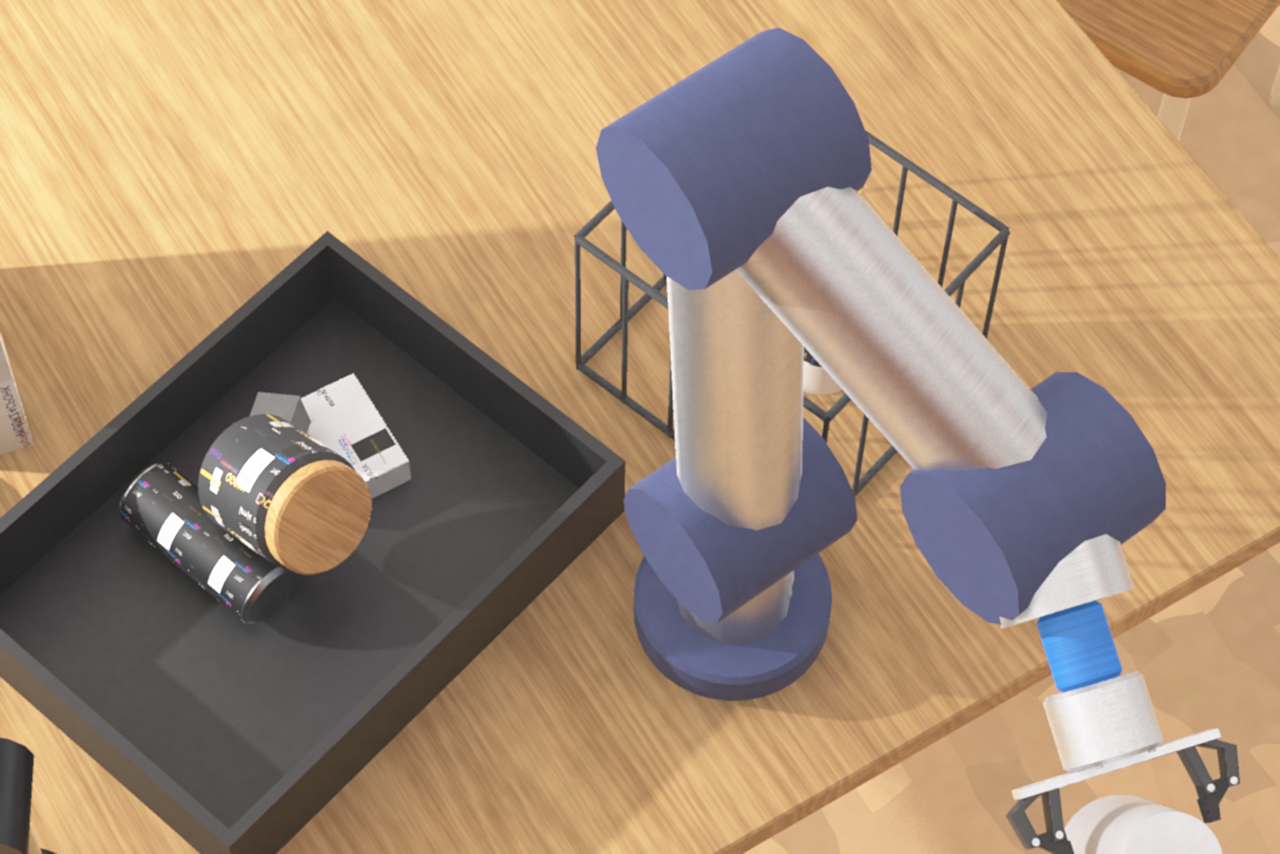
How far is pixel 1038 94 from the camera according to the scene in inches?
95.06

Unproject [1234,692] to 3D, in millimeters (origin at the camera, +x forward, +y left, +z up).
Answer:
(3161, -630, -281)

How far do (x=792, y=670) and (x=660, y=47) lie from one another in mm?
583

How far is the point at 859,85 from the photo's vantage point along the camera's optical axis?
2417mm

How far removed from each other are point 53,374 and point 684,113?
76.8 cm

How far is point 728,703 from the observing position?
213.5 centimetres

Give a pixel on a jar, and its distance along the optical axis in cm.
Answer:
(284,494), 204.3 cm

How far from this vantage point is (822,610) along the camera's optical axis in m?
2.135

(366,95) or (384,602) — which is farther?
(366,95)

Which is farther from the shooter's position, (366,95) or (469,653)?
(366,95)

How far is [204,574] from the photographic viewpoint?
213.5cm

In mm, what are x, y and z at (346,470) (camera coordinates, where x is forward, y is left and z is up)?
(2065, 203, -30)

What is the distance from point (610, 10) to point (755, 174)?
2.656 feet

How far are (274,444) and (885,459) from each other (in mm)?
465

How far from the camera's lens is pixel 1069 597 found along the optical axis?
1.751 meters

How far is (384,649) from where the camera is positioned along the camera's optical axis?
2.150 metres

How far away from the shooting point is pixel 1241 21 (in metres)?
3.035

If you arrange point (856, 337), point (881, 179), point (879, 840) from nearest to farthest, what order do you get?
point (856, 337) → point (881, 179) → point (879, 840)
